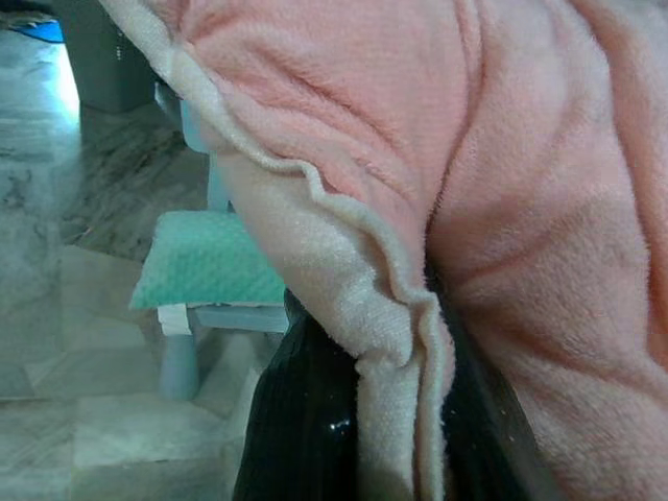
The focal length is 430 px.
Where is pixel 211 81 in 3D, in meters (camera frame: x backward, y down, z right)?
(-0.068, -0.027, -0.020)

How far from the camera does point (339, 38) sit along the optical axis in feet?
0.223

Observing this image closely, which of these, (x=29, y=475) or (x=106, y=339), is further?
(x=106, y=339)

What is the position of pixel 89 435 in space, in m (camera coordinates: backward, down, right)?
(-0.871, 0.380, -0.508)

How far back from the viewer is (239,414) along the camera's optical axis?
96.3 cm

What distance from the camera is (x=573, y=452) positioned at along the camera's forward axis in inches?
2.72

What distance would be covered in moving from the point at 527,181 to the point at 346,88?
0.038 m

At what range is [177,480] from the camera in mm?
842

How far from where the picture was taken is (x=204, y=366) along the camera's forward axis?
1.038 metres

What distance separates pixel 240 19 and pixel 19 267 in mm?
1393

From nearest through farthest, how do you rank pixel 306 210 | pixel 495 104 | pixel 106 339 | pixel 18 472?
pixel 306 210 < pixel 495 104 < pixel 18 472 < pixel 106 339

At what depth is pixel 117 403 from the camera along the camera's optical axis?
0.929m

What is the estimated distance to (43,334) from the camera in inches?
40.11

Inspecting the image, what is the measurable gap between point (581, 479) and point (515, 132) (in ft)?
0.200

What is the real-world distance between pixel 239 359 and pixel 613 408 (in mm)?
1077

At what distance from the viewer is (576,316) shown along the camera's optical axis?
7.2 cm

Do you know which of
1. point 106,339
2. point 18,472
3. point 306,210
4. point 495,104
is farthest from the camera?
point 106,339

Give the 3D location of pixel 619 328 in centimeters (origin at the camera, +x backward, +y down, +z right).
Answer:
(-7.2, 1.3, 4.8)

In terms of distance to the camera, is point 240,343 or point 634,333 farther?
point 240,343

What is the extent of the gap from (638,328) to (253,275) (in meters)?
0.751

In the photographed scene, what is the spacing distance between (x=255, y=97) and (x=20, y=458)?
1.051 metres

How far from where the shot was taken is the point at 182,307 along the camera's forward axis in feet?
2.440
